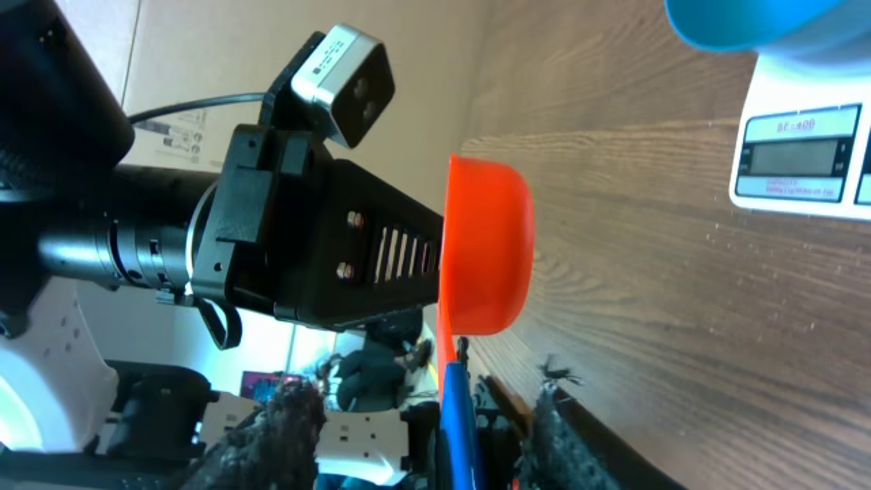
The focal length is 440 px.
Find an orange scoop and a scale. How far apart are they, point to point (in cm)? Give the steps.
Orange scoop: at (487, 240), depth ≈ 13.1 cm
Scale: at (803, 158), depth ≈ 27.0 cm
Difference across the image ≈ 21.8 cm
Depth difference = 27.0 - 13.1 = 13.9 cm
Straight-line distance = √(difference across the image² + depth difference²) = √(21.8² + 13.9²) = 25.9 cm
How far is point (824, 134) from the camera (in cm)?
26.0
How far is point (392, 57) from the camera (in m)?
0.91
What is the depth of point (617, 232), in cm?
44.7
